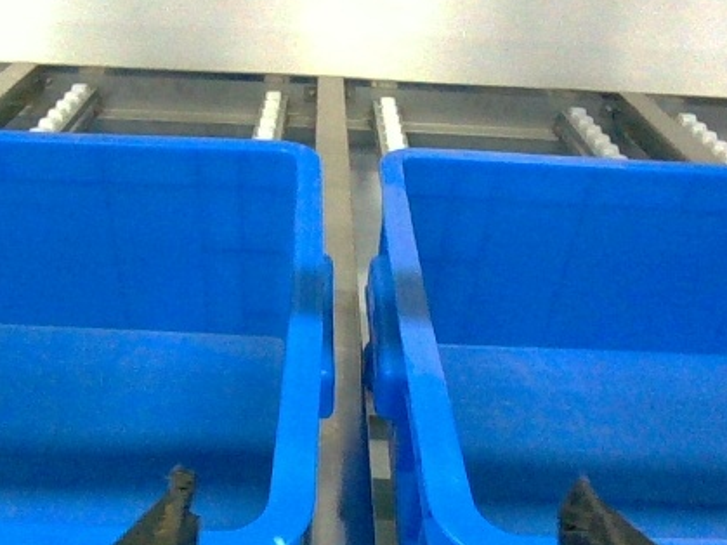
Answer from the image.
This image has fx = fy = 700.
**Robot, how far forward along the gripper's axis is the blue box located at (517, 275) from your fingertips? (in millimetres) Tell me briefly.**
398 millimeters ahead.

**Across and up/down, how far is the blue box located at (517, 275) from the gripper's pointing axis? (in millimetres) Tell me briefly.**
You'd move 133 millimeters right and 136 millimeters down.

